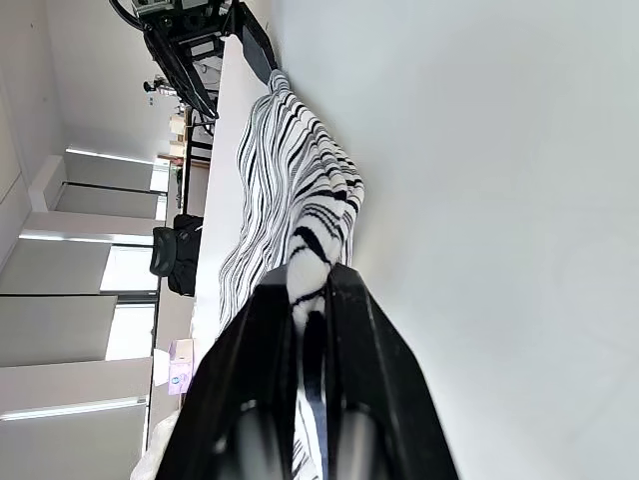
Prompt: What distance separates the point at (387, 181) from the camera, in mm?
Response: About 119 millimeters from the camera.

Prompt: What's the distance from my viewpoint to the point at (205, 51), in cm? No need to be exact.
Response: I'd say 27 centimeters.

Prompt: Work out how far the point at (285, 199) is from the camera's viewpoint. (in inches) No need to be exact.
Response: It's about 7 inches away.

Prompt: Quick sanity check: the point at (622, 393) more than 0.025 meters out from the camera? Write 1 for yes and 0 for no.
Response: 1

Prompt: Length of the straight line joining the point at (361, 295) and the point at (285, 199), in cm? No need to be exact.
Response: My estimate is 13 centimeters.

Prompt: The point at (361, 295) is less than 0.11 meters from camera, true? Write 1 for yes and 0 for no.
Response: 1

